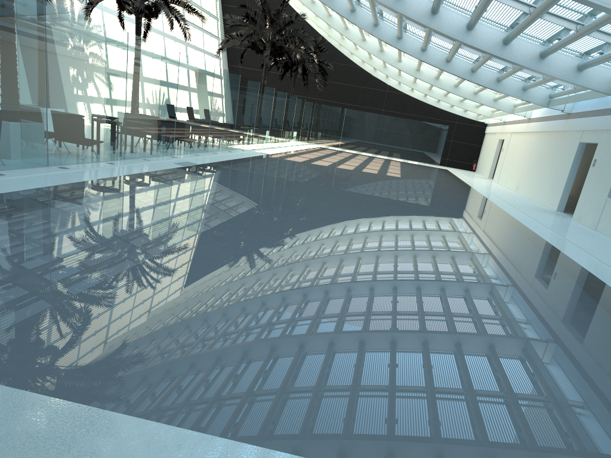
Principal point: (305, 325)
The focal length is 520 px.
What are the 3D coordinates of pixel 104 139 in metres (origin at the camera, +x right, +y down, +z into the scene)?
(-4.30, -3.98, 11.10)

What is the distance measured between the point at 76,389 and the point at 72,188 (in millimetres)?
6363

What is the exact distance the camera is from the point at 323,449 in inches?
108

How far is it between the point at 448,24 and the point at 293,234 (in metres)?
8.85

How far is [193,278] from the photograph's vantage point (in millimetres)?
5009

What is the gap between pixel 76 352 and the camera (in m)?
3.28

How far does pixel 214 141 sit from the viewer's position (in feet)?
58.3

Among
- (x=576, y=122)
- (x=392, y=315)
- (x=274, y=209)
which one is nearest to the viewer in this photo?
(x=392, y=315)

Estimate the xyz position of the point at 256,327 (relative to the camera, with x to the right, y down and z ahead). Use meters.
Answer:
(-0.39, 0.01, 4.15)

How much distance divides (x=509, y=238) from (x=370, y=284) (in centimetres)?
603

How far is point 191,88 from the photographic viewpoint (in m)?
15.0

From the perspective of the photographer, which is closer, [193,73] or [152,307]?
[152,307]

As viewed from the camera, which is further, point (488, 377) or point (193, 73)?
point (193, 73)

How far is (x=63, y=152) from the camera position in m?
9.84

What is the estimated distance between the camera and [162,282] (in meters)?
4.78

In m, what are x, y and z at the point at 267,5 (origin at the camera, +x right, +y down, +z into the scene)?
(-1.76, -14.92, 24.20)

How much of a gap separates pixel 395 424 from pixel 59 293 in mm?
2838

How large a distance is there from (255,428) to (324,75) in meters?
35.4

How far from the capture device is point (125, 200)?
7967 mm

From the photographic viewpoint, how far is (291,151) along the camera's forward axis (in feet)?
83.9

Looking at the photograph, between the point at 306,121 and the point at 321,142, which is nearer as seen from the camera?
the point at 306,121

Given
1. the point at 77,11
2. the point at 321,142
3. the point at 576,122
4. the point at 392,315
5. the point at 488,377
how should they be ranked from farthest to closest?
the point at 321,142 → the point at 77,11 → the point at 576,122 → the point at 392,315 → the point at 488,377

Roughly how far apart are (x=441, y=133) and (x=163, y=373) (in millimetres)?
36121
